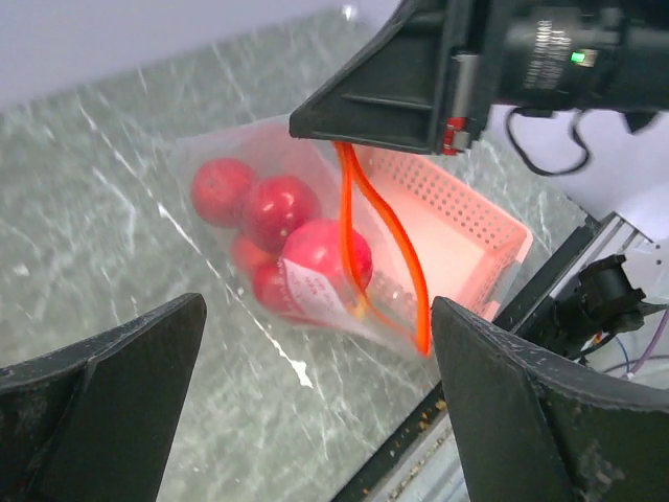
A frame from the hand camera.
Quick one: depth of point <64, 442>? No need to be exact.
=> 7 centimeters
Quick sanity check: point <298, 68> more than 40 centimeters out from the camera?
=> Yes
How far back from the lens is point <652, 352>? No need to be exact.
=> 66 centimeters
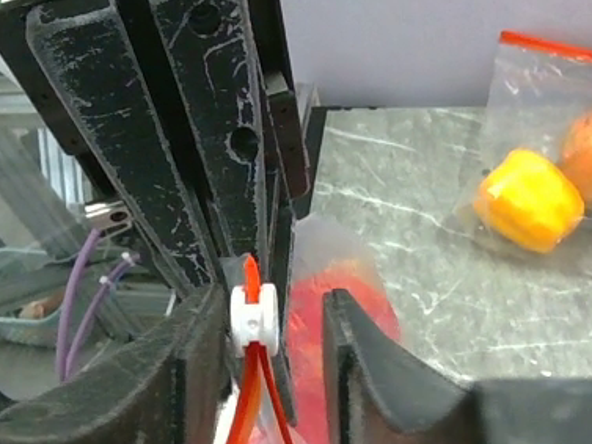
Quick one: depth of point <140, 157>? No need to be exact.
=> 16 centimeters
Quick sanity check: point <330, 185> more than 80 centimeters out from the camera?
=> No
How far back from the lens is point <498, 223>? No need to be exact.
=> 53 centimeters
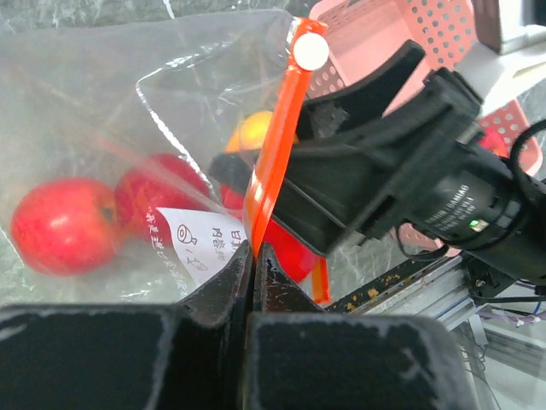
Quick one: depth of point <492, 255>? No need to be exact.
=> 19 centimeters
Quick sanity check: point <421, 155> more than 30 centimeters out from the camera?
=> No
How far back from the lens is point <467, 118>? No need to be exact.
=> 13 centimeters
